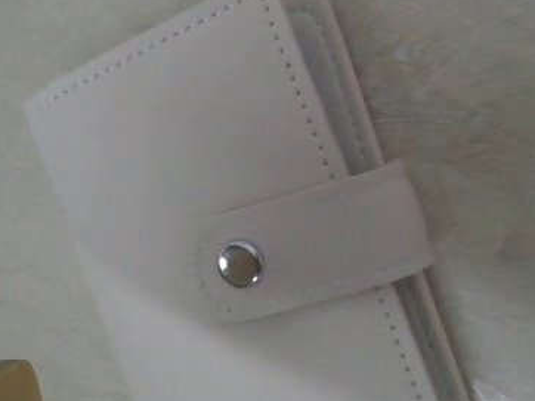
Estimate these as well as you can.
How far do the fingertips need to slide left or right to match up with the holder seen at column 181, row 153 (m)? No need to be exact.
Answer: 0.03 m to the left.
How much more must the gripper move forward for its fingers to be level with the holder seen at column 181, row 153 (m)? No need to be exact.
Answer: 0.04 m.
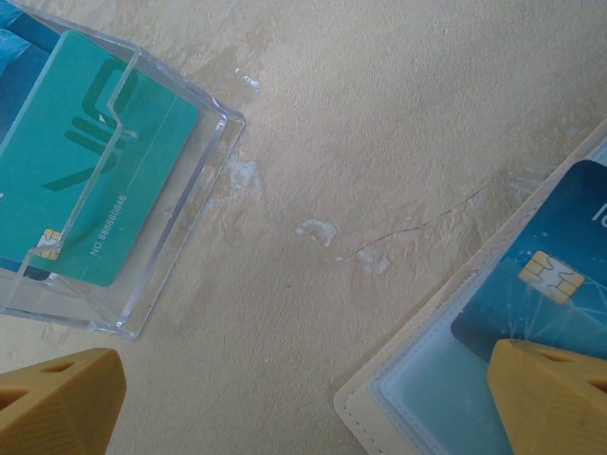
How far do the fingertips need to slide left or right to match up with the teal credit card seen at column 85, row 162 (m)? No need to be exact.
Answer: 0.08 m to the left.
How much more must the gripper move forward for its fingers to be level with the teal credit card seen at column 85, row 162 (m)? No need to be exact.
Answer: 0.07 m.
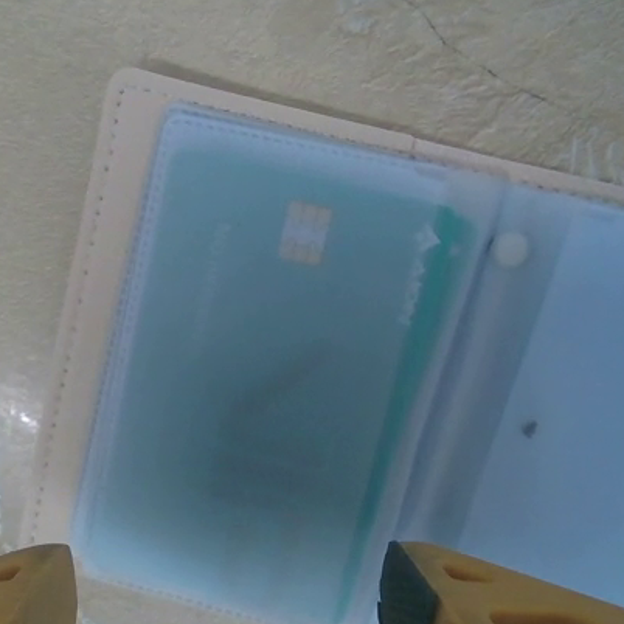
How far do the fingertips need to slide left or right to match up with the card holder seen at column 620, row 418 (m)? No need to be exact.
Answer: 0.07 m to the right.
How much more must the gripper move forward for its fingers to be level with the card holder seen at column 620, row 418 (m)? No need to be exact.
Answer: 0.03 m.
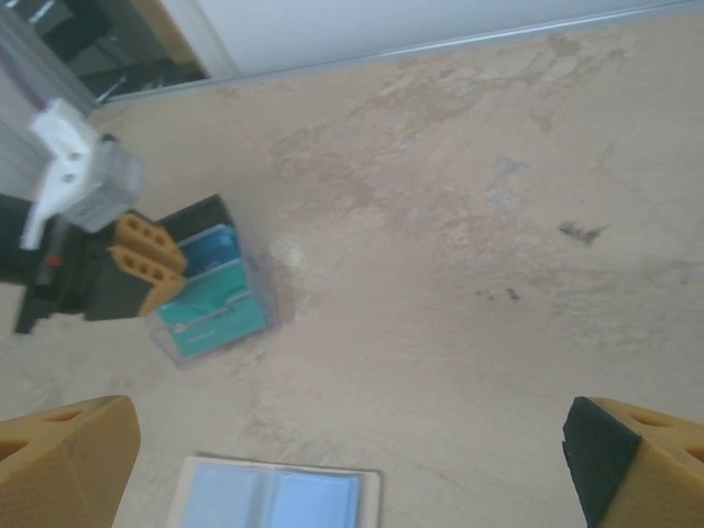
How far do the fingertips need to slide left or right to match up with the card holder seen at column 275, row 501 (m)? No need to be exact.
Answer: 0.05 m to the left.
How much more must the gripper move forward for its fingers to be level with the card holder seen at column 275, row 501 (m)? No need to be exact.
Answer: 0.13 m.
